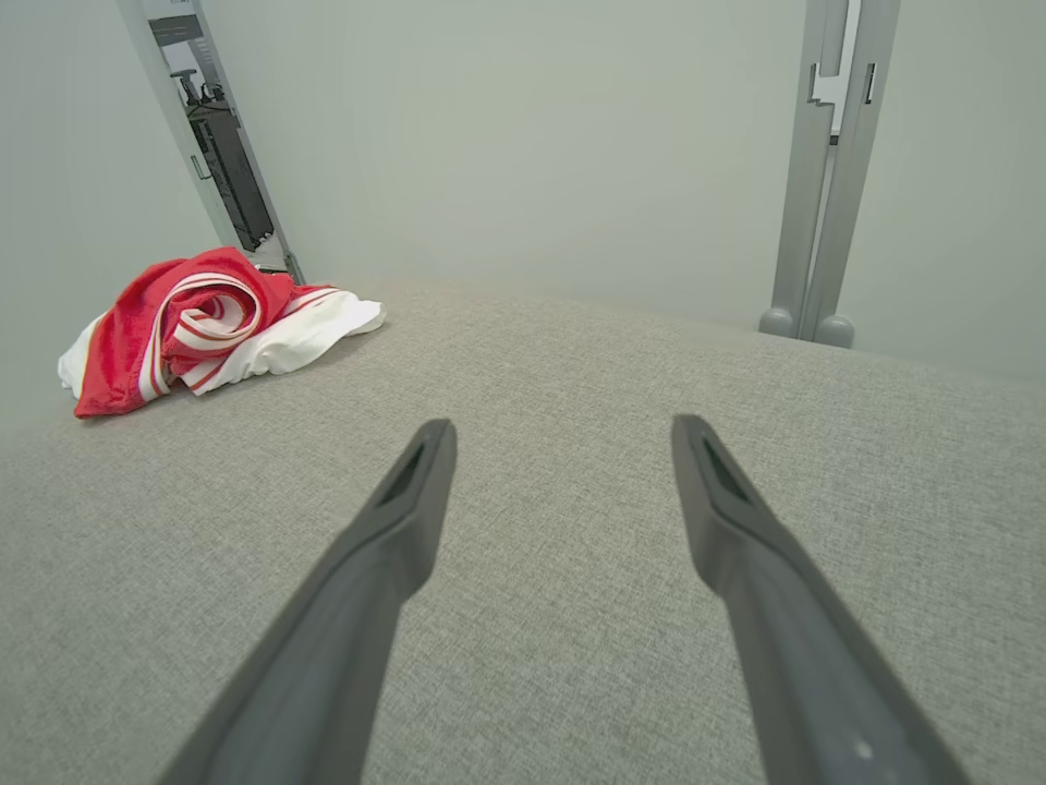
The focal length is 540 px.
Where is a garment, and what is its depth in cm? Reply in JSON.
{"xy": [194, 326], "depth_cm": 34.4}
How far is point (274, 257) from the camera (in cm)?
119.5
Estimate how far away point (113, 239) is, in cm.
73.3
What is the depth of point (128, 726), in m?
0.19
